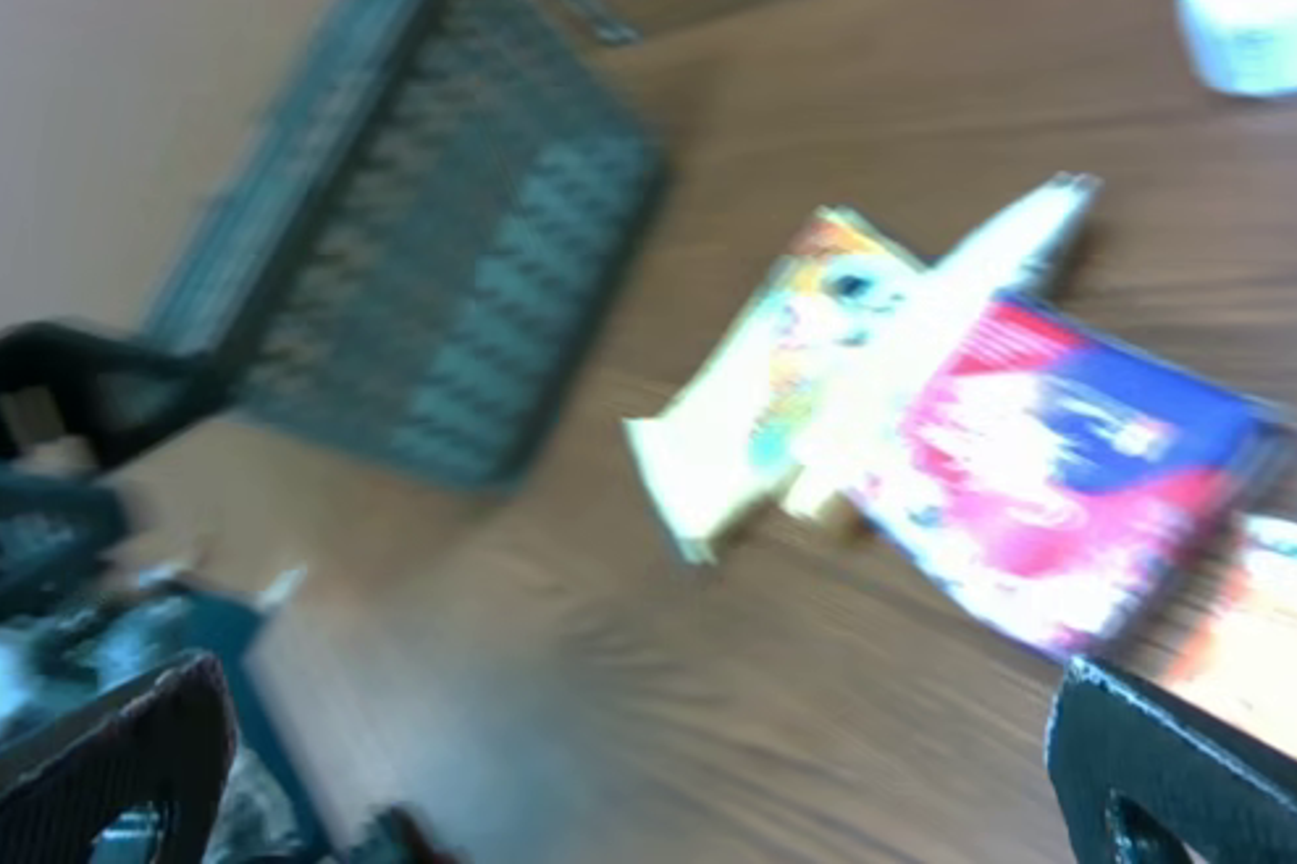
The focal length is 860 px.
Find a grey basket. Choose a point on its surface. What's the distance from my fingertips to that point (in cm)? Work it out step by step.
Where the fingertips would meet: pixel (634, 701), depth: about 9.5 cm
Grey basket: pixel (389, 287), depth: about 58.4 cm
Ahead = object depth - fingertip depth = 58.4 - 9.5 = 48.9 cm
Right of the fingertips: about -16.8 cm
Down from the fingertips: about -10.4 cm
Straight-line distance = sqrt(ahead^2 + right^2 + down^2) = sqrt(48.9^2 + (-16.8)^2 + (-10.4)^2) = 52.7 cm
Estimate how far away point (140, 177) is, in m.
0.778
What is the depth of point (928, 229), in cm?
51.7
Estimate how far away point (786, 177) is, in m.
0.644
